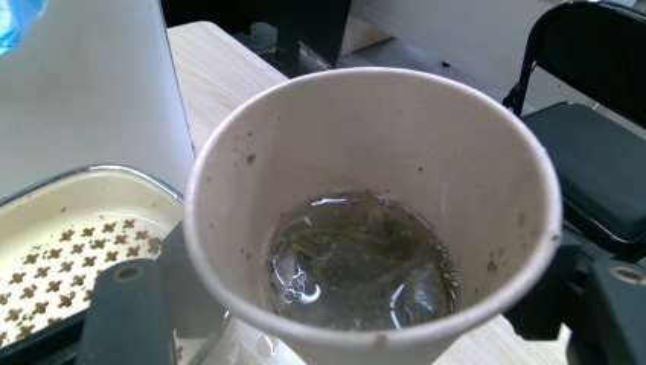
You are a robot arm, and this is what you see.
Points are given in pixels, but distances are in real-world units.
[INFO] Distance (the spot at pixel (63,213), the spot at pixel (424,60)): 2.09 meters
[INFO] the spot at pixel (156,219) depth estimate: 0.20 meters
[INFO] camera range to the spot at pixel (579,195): 0.74 meters
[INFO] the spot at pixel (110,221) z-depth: 0.20 meters
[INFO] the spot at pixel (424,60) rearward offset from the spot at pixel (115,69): 1.77 meters
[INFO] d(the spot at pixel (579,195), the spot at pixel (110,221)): 0.89 meters
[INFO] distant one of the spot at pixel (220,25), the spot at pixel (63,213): the spot at pixel (220,25)
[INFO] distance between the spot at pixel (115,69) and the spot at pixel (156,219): 0.10 meters
